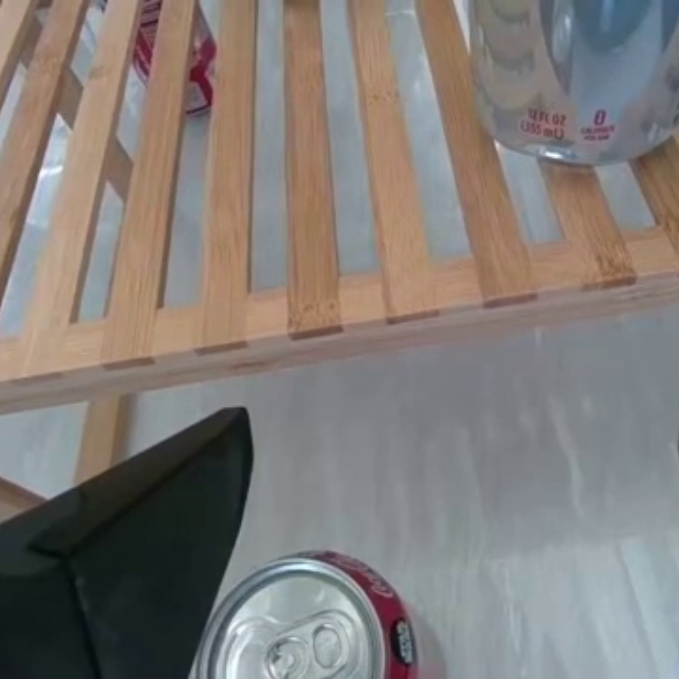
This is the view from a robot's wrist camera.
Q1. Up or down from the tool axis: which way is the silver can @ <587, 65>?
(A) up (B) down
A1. (A)

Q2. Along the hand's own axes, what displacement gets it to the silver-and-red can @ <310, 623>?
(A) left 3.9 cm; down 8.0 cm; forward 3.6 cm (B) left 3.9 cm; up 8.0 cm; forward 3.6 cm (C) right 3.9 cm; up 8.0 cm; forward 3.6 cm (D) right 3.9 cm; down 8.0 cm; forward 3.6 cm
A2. (A)

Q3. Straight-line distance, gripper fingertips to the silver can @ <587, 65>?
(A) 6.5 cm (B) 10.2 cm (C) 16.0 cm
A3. (B)

